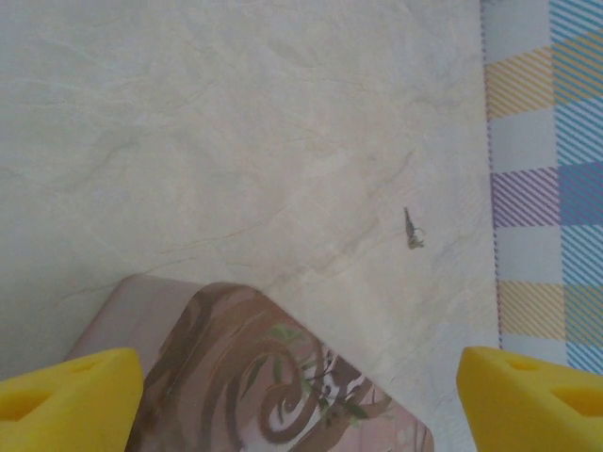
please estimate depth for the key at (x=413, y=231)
approximately 14.7 inches

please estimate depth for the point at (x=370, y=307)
approximately 12.5 inches

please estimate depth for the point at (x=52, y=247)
approximately 6.0 inches

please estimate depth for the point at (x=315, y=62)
approximately 10.8 inches

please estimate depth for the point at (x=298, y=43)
approximately 10.3 inches

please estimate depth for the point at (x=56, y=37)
approximately 6.1 inches

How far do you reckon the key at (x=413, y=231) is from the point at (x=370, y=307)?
approximately 4.0 inches

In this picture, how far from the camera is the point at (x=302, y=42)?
approximately 10.4 inches

